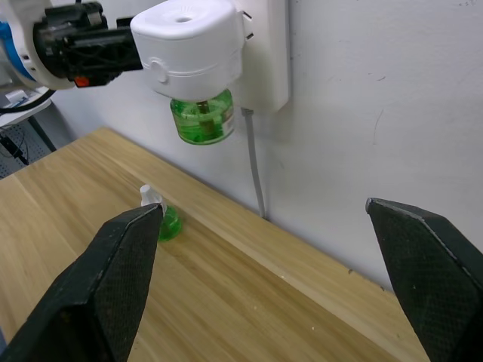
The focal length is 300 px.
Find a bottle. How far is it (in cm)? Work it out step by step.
Position in the image: (205, 122)
Opposite edges: (176, 124), (232, 114)
Apparent size = √((232 - 176)² + (124 - 114)²) = 57 px
Real size ≈ 4.0 cm
Depth = focal length · real size / apparent size = 300 · 4.0 / 57 = 21.1 cm
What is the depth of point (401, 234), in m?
0.08
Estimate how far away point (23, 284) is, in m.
0.33
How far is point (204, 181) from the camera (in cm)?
42.4
